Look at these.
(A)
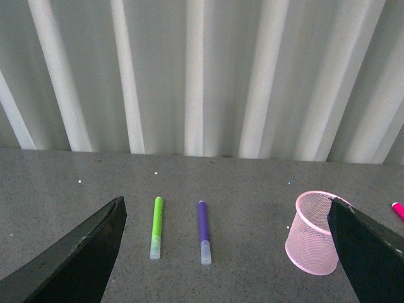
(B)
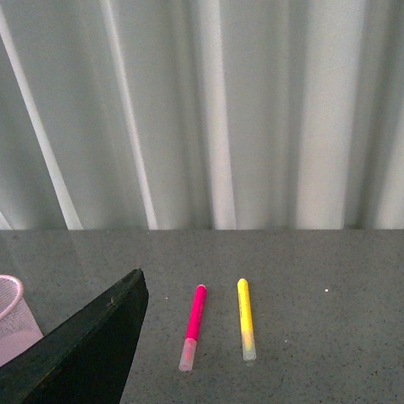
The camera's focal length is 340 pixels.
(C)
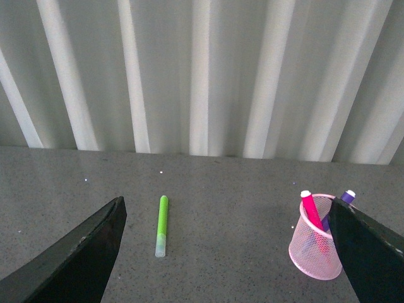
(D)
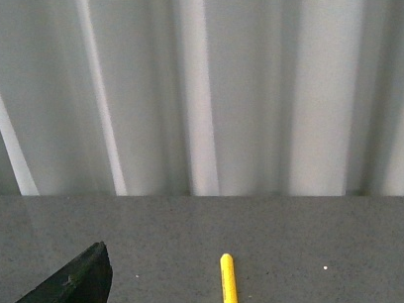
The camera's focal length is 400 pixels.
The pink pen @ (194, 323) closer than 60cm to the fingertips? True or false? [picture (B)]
True
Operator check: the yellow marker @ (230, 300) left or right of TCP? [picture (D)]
Left
